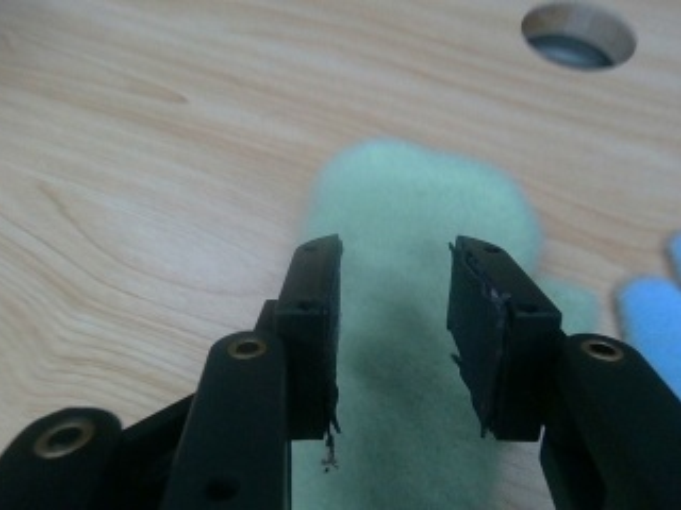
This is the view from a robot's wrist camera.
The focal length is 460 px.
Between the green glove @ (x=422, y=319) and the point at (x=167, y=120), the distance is 13.7 cm.
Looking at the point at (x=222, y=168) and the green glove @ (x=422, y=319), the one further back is the point at (x=222, y=168).
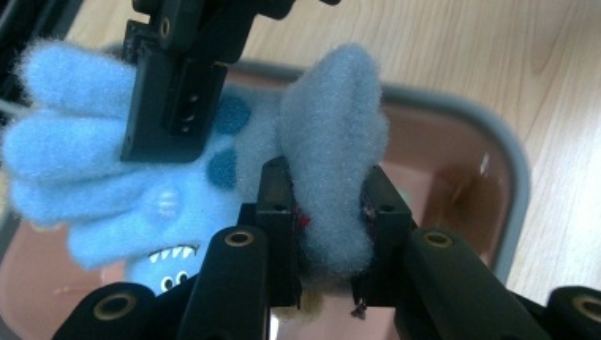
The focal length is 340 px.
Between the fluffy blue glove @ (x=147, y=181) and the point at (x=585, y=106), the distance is 24.0 cm.
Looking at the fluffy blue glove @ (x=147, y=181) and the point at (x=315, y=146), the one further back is the fluffy blue glove @ (x=147, y=181).
